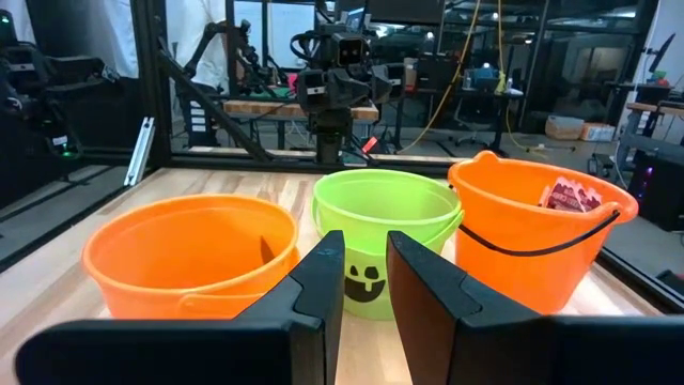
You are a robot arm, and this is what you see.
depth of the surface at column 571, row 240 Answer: 11.2 inches
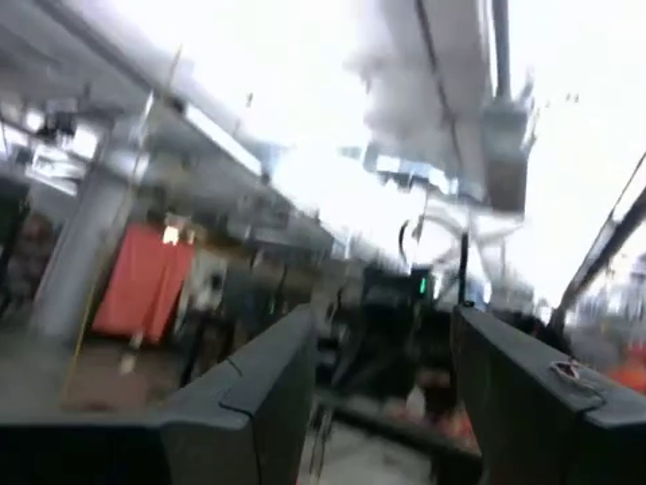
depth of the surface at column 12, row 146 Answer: 174.3 inches
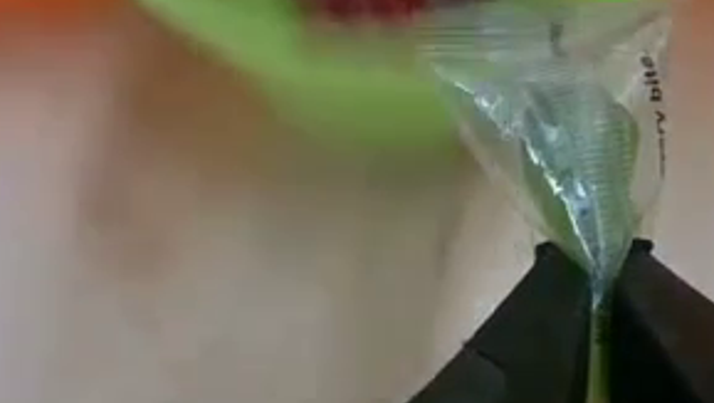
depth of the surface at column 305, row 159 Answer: 11.0 inches
